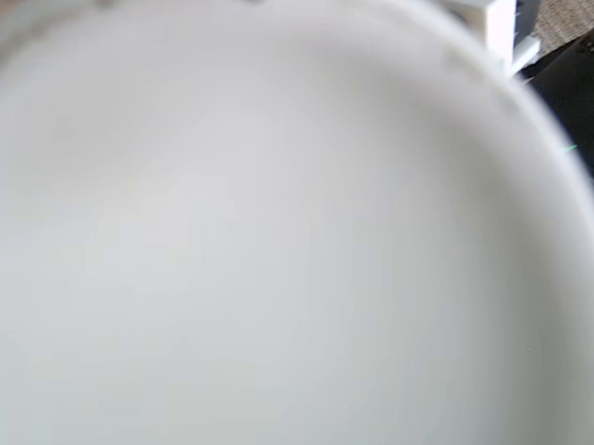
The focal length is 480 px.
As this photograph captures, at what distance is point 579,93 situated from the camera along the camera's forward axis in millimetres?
251

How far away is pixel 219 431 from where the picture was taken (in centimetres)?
8.1

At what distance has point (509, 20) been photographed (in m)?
0.184

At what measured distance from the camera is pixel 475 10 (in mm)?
175
